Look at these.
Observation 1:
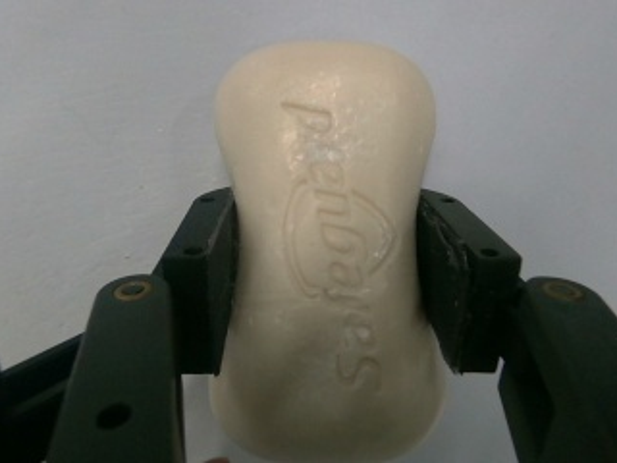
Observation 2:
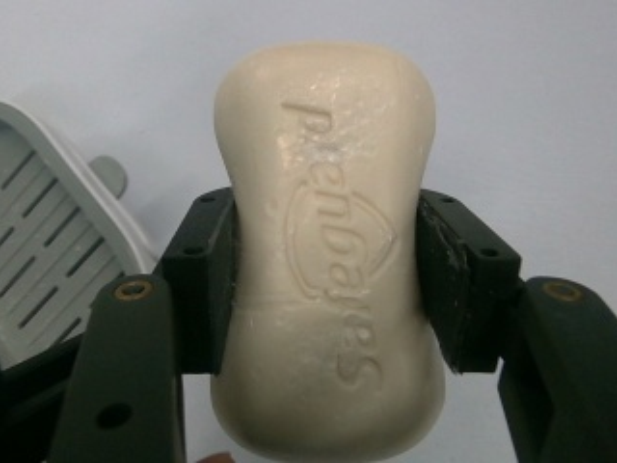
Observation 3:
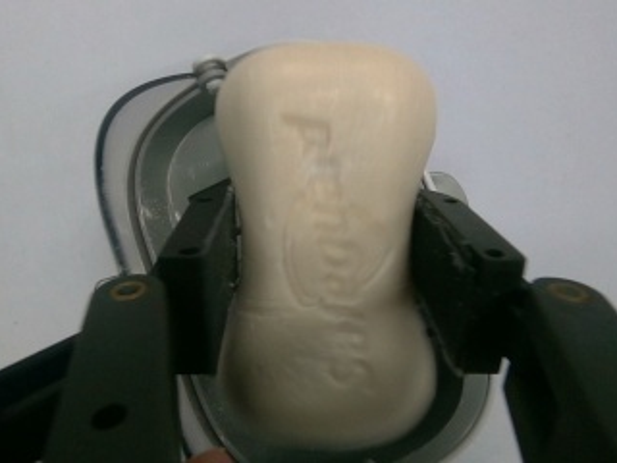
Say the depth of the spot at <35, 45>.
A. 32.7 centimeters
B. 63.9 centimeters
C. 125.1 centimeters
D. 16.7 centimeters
D
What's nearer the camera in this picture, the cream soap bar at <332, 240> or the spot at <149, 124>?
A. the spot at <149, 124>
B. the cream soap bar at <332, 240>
B
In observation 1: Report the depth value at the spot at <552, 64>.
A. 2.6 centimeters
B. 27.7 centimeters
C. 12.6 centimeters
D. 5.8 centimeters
C
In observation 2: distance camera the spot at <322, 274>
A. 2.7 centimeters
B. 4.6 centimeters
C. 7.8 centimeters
C
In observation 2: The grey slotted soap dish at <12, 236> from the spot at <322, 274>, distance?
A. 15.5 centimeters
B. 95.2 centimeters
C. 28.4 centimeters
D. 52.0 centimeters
A
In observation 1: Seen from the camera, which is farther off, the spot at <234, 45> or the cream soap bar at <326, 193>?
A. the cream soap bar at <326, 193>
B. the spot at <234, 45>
B
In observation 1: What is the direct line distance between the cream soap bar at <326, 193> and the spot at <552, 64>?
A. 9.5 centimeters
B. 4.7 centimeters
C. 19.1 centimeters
A
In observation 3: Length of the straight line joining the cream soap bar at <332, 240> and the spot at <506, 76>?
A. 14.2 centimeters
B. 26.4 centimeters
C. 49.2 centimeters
A
